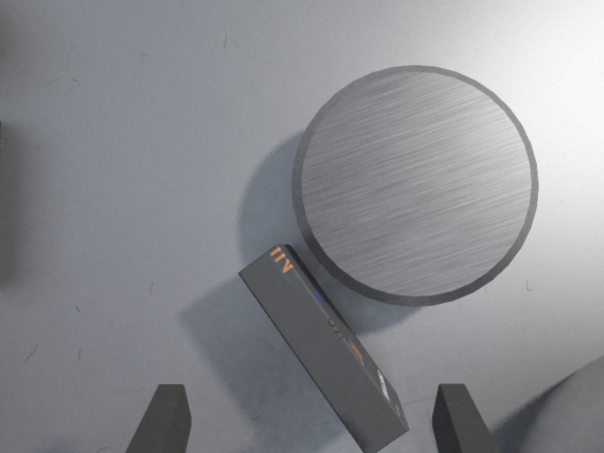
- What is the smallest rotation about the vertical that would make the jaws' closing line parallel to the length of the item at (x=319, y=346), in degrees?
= 55
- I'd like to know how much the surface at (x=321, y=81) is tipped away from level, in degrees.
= 0
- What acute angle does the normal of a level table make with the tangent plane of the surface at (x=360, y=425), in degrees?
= 90
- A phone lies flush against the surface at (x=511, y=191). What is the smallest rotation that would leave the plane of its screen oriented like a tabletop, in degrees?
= 0
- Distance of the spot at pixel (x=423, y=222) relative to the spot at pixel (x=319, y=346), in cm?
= 5
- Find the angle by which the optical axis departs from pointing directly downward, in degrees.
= 6
